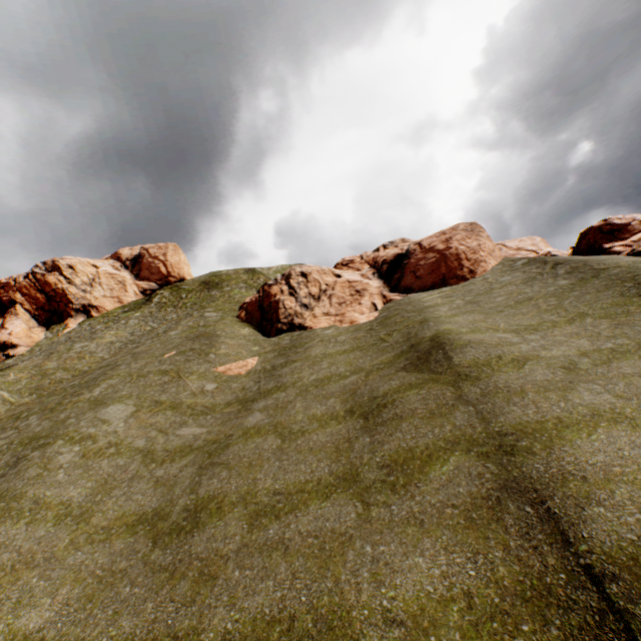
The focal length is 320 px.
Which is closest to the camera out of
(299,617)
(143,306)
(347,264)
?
(299,617)

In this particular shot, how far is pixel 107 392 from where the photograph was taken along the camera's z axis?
19.4 metres

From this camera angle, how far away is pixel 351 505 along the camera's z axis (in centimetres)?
748

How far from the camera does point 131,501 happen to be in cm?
1082

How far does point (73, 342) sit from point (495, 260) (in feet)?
140

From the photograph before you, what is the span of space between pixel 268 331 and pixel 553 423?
2249 centimetres

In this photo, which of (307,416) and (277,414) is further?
(277,414)

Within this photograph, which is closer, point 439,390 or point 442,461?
point 442,461

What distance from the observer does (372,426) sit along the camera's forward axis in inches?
392

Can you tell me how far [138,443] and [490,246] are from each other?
27.0 m

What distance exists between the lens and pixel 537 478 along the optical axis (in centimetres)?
607

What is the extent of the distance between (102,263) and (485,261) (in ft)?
183

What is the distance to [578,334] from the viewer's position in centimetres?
1118

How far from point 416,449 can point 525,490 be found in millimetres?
2539

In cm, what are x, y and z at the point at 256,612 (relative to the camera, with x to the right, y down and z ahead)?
(-118, 541, 594)

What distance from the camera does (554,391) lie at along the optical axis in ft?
27.2

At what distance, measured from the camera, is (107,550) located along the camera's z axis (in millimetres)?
9000

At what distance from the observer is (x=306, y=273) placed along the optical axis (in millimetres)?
31312

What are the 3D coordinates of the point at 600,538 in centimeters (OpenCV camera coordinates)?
(414, 322, 474)

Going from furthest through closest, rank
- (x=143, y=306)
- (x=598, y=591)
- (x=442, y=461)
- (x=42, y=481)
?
(x=143, y=306)
(x=42, y=481)
(x=442, y=461)
(x=598, y=591)

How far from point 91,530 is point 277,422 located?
6.49m

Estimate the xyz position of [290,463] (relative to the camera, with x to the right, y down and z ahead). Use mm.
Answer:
(-907, 4384, 9844)

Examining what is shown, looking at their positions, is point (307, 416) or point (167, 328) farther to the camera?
point (167, 328)
